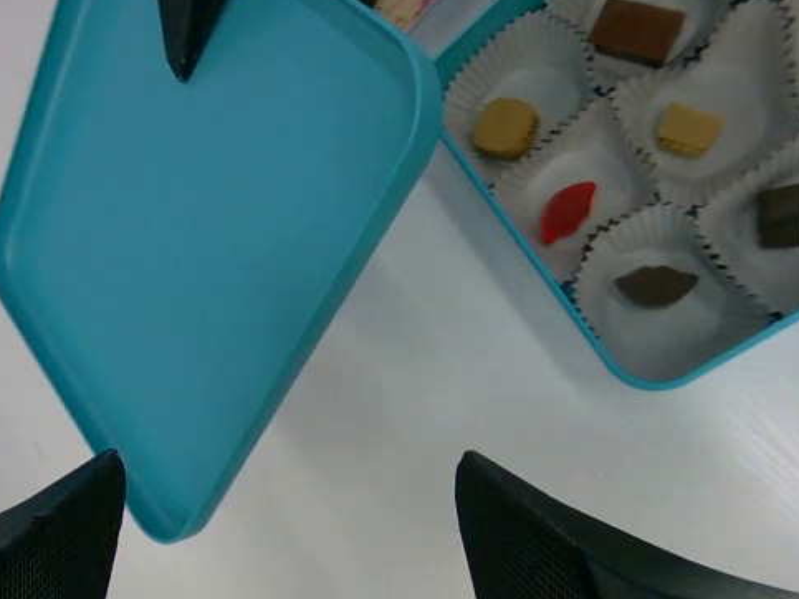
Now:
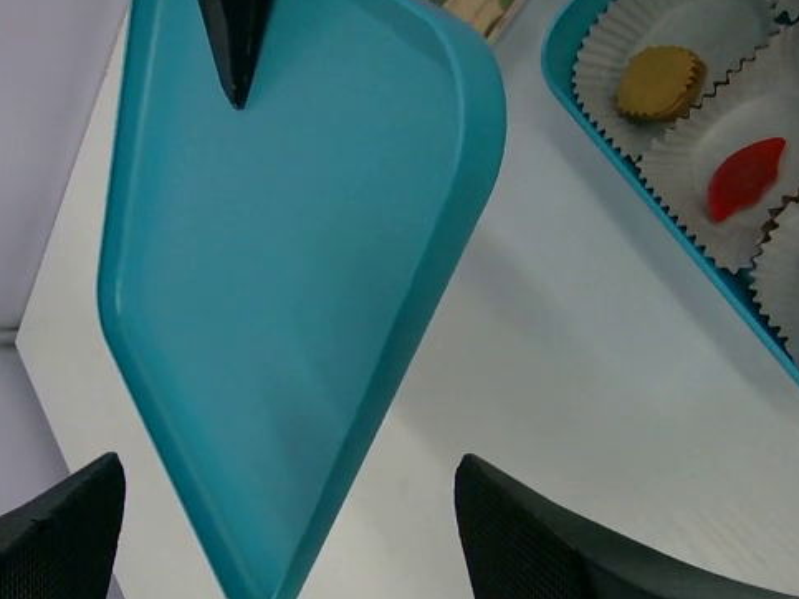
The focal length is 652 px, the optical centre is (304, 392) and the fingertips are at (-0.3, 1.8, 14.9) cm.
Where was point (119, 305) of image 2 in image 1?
[10, 260]
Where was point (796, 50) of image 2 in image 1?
[605, 117]
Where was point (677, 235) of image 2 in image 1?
[523, 249]
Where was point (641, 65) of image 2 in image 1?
[493, 111]
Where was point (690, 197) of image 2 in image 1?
[527, 223]
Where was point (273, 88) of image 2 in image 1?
[219, 69]
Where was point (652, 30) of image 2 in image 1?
[500, 85]
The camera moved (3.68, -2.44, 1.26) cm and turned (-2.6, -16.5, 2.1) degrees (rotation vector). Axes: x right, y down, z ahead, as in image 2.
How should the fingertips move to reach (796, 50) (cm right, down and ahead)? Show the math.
In image 1: (605, 117)
Lens distortion: small
With the camera's turn undone = (605, 117) rotated by (2.6, 16.5, -2.1) degrees = (874, 2)
Shift in x = 874 - 796 = 78 px
Pixels from centre = 874 - 304 = 570 px
Depth = (focal length * move right - pixels from centre * move ahead) / shift = (652 * 3.68 - 570 * 1.26) / 78 = (2399.36 - 718.2) / 78 = 1681.16 / 78 = 21.6 cm
Right of the camera ≈ 16.5 cm
Down from the camera ≈ -11.5 cm
From the fingertips = (right, down, depth) - fingertips = (16.5, -11.5, 21.6) - (-0.3, 1.8, 14.9) = (16.8, -13.3, 6.7) cm
Between the fingers? no
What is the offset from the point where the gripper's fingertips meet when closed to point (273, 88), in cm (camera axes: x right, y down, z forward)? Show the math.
In image 1: (219, 69)
Lens distortion: small
With the camera's turn undone = (219, 69) rotated by (2.6, 16.5, -2.1) degrees = (396, 31)
Shift in x = 396 - 273 = 123 px
Pixels from centre = 396 - 304 = 92 px
Depth = (focal length * move right - pixels from centre * move ahead) / shift = (652 * 3.68 - 92 * 1.26) / 123 = (2399.36 - 115.92) / 123 = 2283.44 / 123 = 18.6 cm
Right of the camera = (x - centre x) * depth / focal length = (273 - 304) * 18.6 / 652 = -0.9 cm
Down from the camera = (y - centre y) * depth / focal length = (88 - 392) * 18.6 / 652 = -8.7 cm
From the fingertips = (right, down, depth) - fingertips = (-0.9, -8.7, 18.6) - (-0.3, 1.8, 14.9) = (-0.6, -10.5, 3.7) cm
Between the fingers? no
